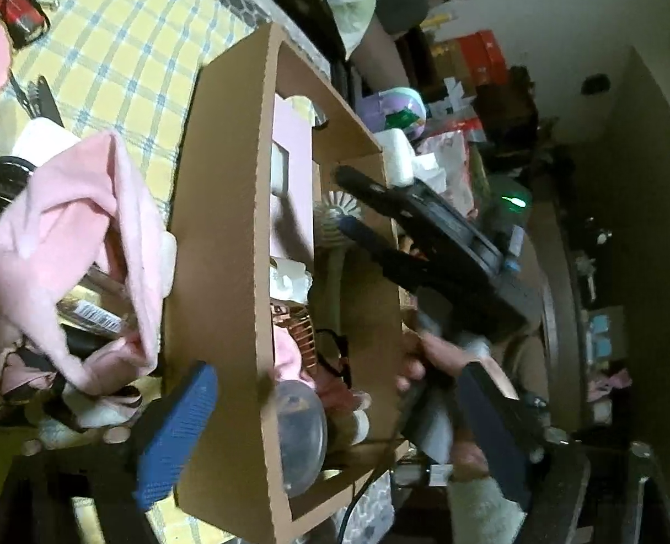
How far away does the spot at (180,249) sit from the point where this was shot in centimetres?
Roughly 20.8cm
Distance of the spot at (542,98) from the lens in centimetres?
Roughly 228.5cm
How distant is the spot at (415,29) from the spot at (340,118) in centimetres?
Roughly 149.1cm
